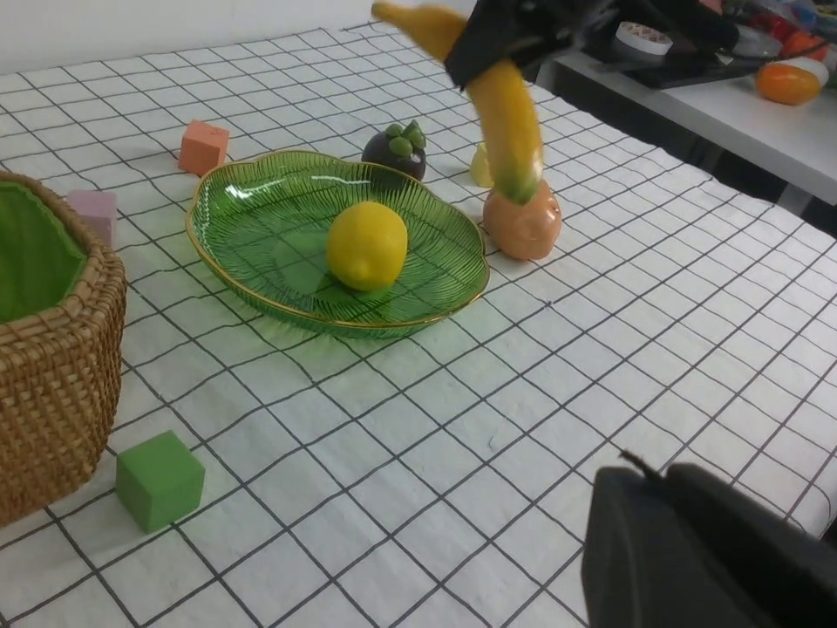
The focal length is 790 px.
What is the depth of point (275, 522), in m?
0.471
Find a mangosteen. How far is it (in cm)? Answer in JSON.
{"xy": [393, 149], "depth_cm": 76.5}
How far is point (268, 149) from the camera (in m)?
0.837
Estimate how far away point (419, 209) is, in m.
0.730
